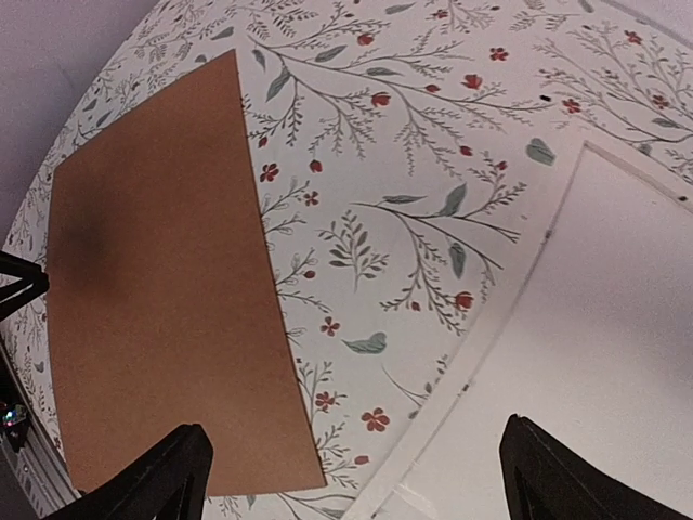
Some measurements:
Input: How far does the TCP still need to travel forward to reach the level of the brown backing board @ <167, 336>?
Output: 0.157 m
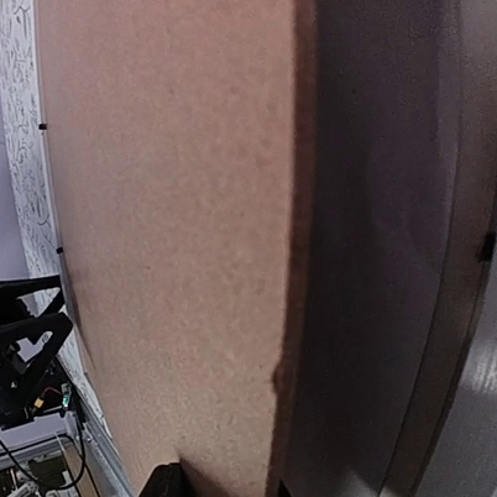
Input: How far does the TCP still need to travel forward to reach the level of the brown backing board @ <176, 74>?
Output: 0.011 m
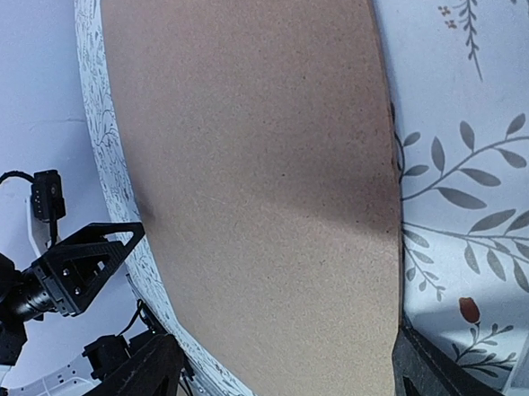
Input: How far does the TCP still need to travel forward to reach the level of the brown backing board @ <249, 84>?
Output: 0.061 m
